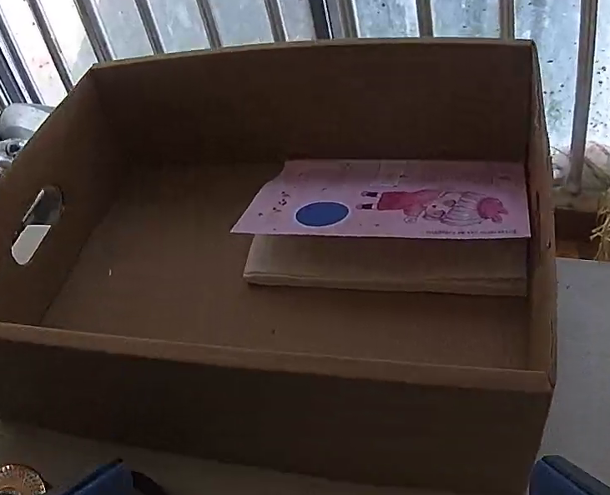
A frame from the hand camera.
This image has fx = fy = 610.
Measured from the camera, the farther of pixel column 62, row 317 and pixel column 476, row 362 is pixel column 62, row 317.
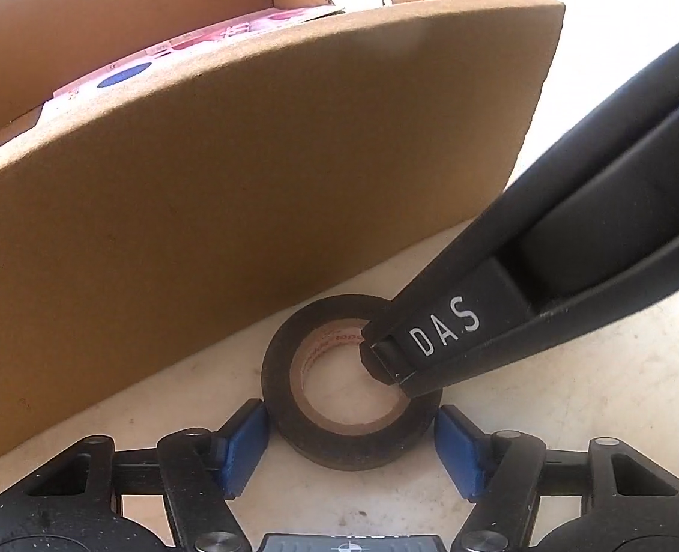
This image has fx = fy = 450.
Measured from the camera, the farther of pixel column 513, row 487 and pixel column 126, row 48 is pixel column 126, row 48.
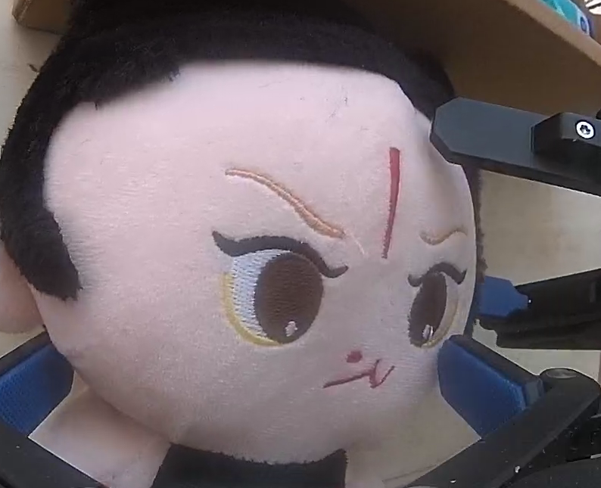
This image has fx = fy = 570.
Measured from the camera, the farther of pixel column 208, row 189 and pixel column 437, row 54 is pixel column 437, row 54.
